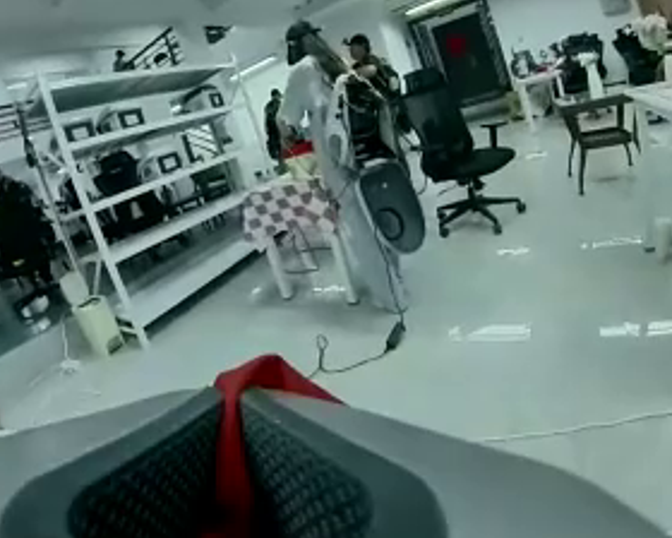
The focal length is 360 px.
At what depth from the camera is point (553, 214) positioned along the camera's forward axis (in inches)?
92.80

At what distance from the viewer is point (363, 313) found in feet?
6.414

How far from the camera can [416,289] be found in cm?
203.8

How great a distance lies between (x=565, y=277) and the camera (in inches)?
68.05

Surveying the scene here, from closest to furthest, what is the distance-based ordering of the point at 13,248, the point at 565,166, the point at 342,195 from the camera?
1. the point at 342,195
2. the point at 13,248
3. the point at 565,166

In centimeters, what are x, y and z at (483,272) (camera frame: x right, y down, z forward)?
(79.9, 2.9, 199.8)

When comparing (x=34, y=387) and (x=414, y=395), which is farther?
(x=34, y=387)

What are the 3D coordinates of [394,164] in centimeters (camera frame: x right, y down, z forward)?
(27.1, -45.6, 159.9)

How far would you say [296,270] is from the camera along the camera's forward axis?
2.733m

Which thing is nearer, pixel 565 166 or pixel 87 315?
pixel 87 315

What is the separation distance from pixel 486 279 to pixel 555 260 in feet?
1.267

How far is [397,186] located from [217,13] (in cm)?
335.3

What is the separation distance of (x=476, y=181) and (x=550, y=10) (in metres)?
4.023

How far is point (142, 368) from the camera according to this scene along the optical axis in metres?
1.881

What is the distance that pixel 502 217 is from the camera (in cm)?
257.9

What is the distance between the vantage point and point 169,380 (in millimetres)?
1739

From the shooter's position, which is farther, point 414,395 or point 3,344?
point 3,344

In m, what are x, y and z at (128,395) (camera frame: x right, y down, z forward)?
(-1.043, 0.698, 1.661)

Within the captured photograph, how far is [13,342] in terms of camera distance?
6.269 ft

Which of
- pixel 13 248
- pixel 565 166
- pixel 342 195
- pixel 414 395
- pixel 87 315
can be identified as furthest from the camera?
pixel 565 166

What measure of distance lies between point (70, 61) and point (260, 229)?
6803 mm

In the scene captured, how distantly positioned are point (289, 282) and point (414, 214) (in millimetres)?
997

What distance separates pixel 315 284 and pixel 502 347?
50.35 inches
